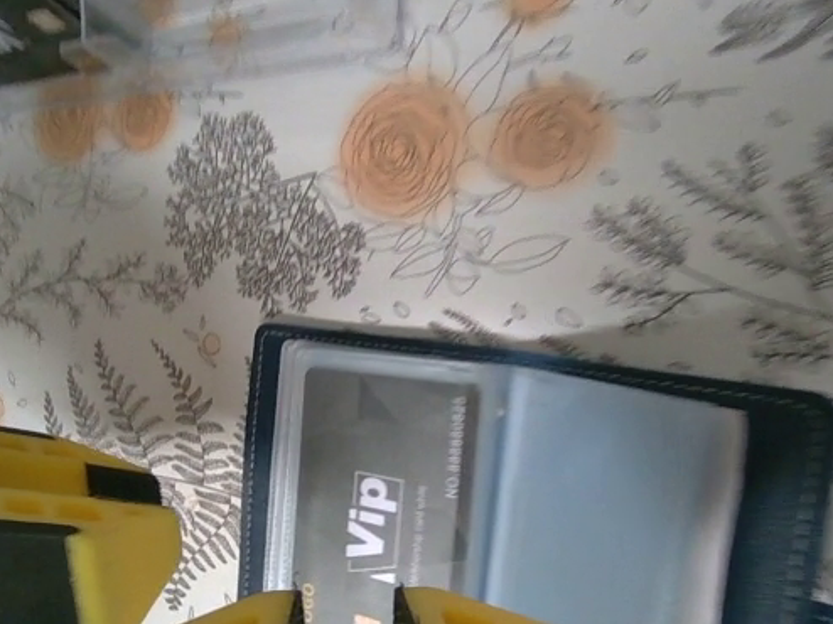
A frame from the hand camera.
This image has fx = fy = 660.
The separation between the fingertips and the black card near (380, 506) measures 9.8 cm.
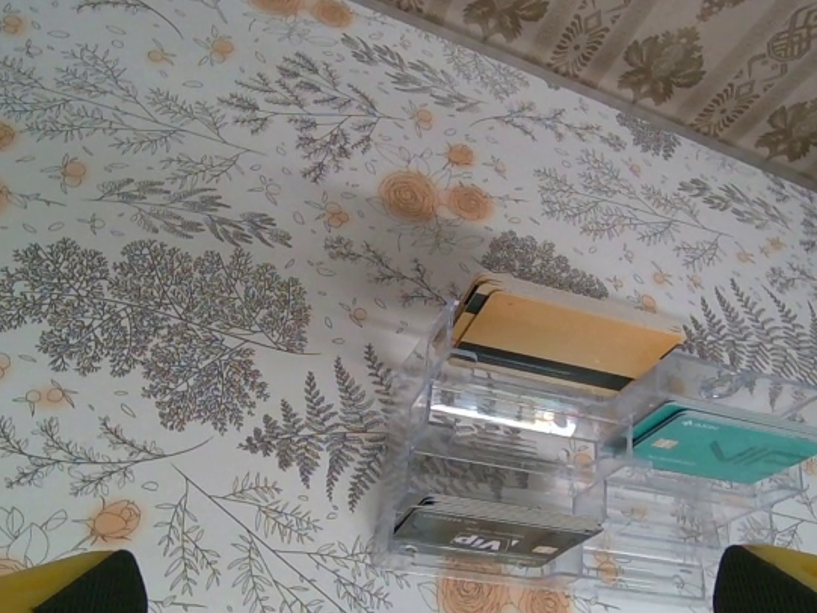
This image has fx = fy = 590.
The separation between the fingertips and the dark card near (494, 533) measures 18.9 cm.
